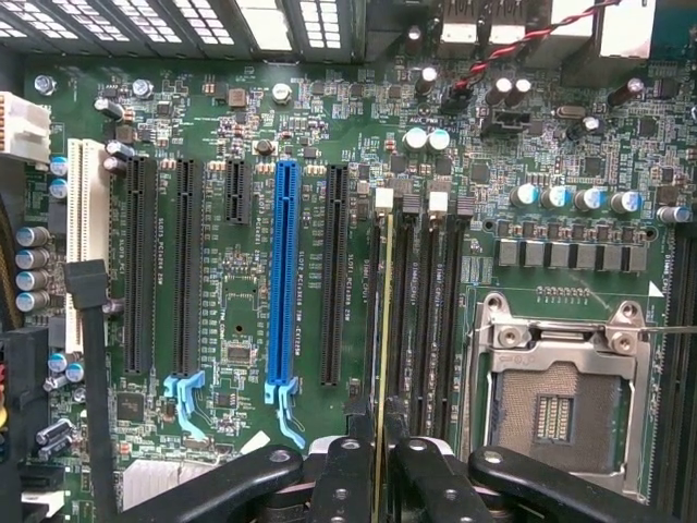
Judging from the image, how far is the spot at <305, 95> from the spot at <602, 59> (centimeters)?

The spot at <602, 59> lies at a distance from the spot at <305, 95> of about 11.0 centimeters.

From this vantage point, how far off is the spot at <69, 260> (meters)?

In this image, the depth of the spot at <69, 260> is roughly 0.168 meters.

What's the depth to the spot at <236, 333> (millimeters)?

The distance from the camera to the spot at <236, 333> is 184 millimeters.

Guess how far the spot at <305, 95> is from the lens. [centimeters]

The camera is separated from the spot at <305, 95> by 17.7 centimeters.

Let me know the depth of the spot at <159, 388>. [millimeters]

In this image, the depth of the spot at <159, 388> is roughly 187 millimeters.

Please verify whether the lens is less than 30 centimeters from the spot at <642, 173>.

Yes

